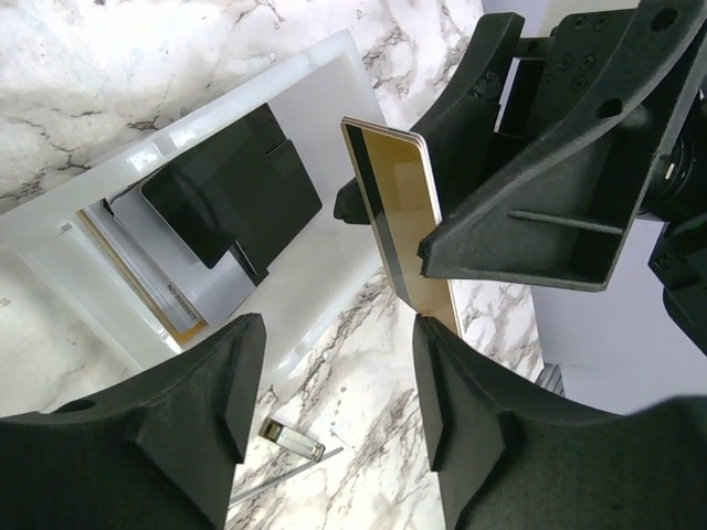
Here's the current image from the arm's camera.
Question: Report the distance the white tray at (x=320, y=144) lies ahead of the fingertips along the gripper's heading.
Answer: 174 mm

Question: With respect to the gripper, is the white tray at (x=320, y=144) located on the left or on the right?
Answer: left

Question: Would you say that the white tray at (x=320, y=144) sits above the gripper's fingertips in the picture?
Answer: yes

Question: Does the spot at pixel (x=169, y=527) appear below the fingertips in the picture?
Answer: yes

